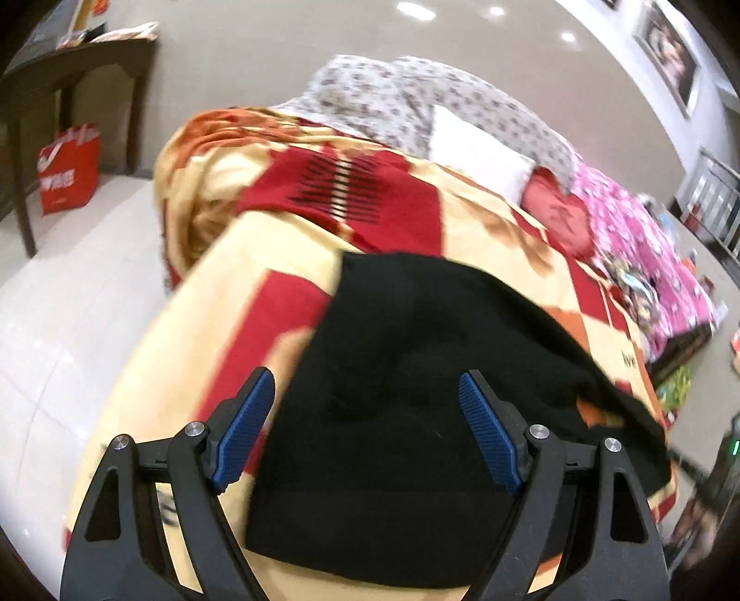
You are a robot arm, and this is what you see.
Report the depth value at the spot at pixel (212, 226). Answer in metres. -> 0.349 m
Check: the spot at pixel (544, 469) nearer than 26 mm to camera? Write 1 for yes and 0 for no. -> 0
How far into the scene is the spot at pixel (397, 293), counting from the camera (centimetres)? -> 21.5 cm
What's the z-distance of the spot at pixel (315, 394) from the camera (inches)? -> 6.2 in
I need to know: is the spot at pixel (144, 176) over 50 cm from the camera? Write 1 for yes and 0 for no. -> 1
